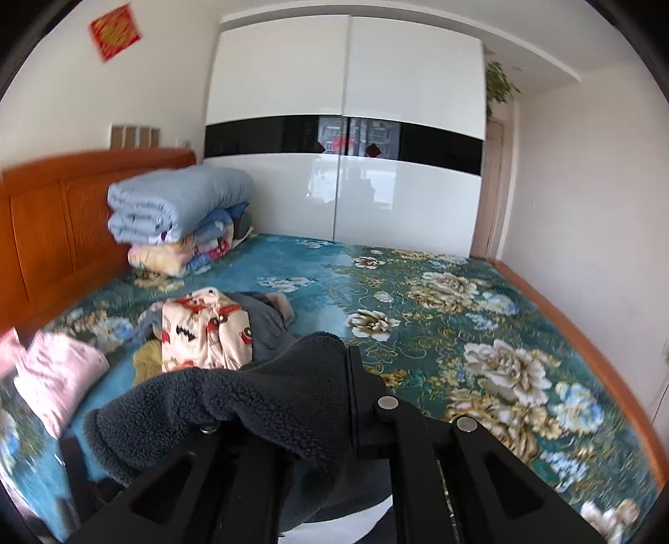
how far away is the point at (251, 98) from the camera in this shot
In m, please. 1.43
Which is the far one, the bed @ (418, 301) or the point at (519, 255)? point at (519, 255)
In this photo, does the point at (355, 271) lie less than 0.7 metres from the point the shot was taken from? No.
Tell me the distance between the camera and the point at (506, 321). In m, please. 0.78
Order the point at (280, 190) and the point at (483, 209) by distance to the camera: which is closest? point at (280, 190)
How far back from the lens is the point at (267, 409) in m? 0.07
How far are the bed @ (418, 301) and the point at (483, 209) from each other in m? 2.90
